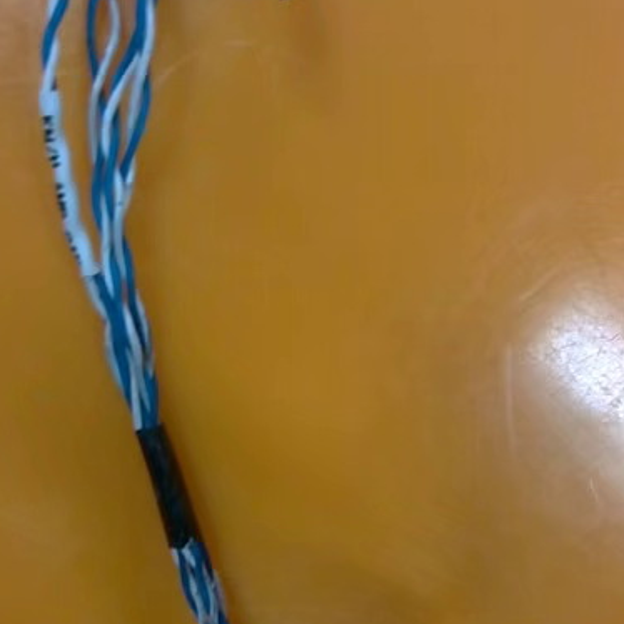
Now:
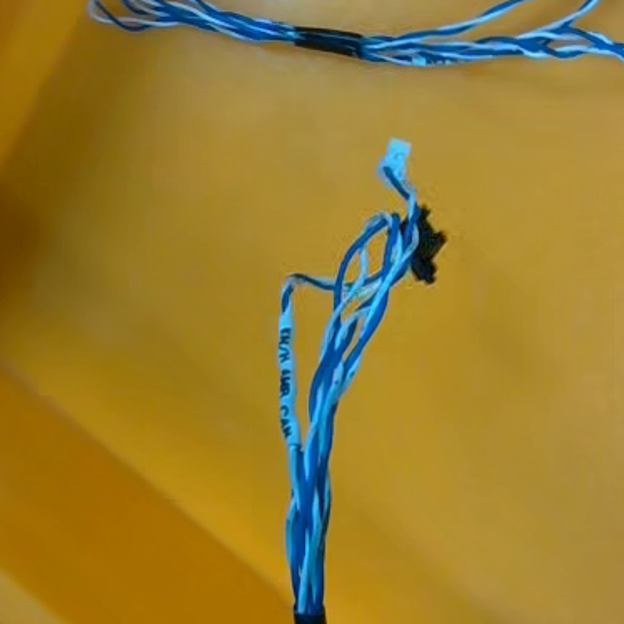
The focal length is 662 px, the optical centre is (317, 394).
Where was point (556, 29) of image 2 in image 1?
out of view
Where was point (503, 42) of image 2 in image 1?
out of view
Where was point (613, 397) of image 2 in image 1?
[405, 374]
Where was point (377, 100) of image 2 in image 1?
out of view
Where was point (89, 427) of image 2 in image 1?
out of view
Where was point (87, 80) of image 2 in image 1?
out of view
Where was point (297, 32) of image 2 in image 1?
out of view
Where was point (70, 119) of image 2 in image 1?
out of view
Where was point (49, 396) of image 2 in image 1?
out of view
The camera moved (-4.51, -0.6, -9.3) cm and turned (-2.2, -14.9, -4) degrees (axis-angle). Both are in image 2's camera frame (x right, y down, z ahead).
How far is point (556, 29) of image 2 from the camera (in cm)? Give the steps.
Match in image 1: out of view, so can't triangulate
Depth by eye ≈ 16.4 cm
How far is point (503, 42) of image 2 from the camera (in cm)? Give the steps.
Match in image 1: out of view, so can't triangulate
Depth by eye ≈ 16.7 cm
